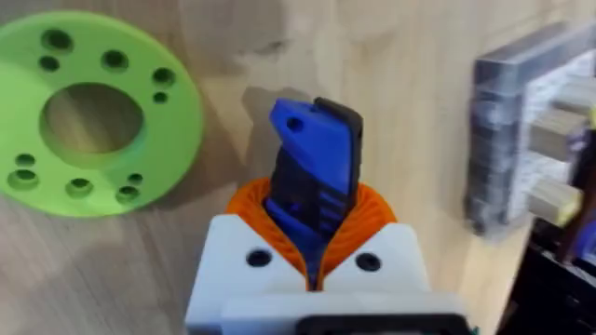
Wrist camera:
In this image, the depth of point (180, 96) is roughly 15.1 cm.
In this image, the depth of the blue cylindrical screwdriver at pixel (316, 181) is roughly 15.4 cm.
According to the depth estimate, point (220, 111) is 18.5 cm from the camera.
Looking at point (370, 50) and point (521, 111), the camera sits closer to point (370, 50).
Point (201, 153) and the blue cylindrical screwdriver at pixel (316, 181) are 7.3 cm apart.
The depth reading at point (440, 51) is 25.0 cm.
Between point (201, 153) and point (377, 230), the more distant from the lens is point (201, 153).
